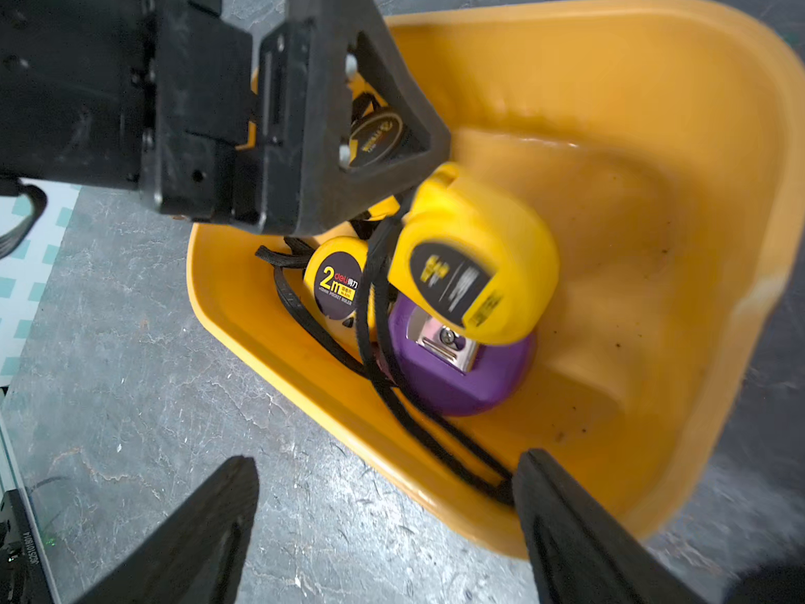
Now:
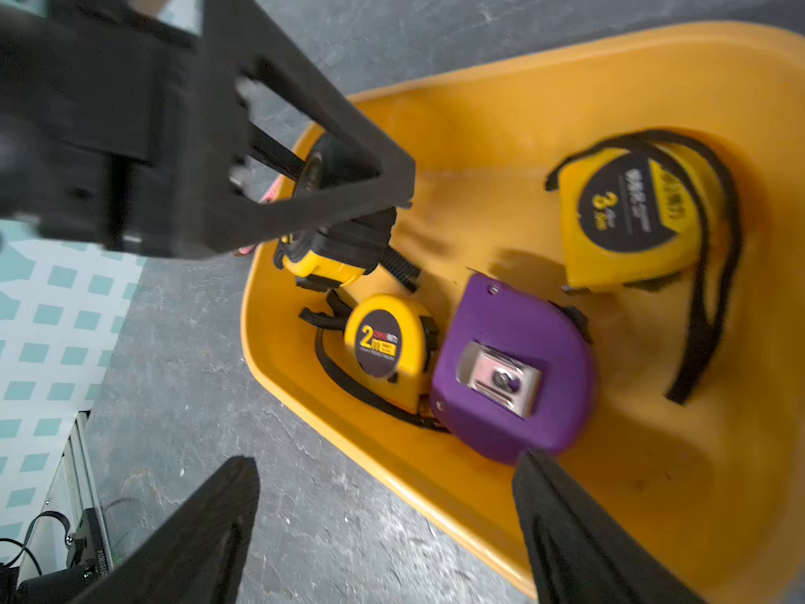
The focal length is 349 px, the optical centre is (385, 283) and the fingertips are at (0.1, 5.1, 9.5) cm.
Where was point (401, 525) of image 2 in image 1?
[349, 488]
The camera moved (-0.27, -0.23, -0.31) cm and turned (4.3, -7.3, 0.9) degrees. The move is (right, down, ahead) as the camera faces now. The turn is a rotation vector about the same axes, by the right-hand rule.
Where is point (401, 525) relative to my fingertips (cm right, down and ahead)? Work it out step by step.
Same point in image 1: (349, 488)
Lens distortion: small
Corrected for the turn = (349, 488) rotated by (-4.3, 7.3, -0.9) degrees = (397, 524)
Disparity in x = 397 - 401 = -4 px, too small to triangulate
Estimated depth ≈ 19.4 cm
Right of the camera ≈ 0.9 cm
Down from the camera ≈ 12.6 cm
Offset = (right, down, depth) - fingertips = (0.9, 12.6, 19.4) - (0.1, 5.1, 9.5) = (0.8, 7.5, 9.9) cm
Between the fingers? no
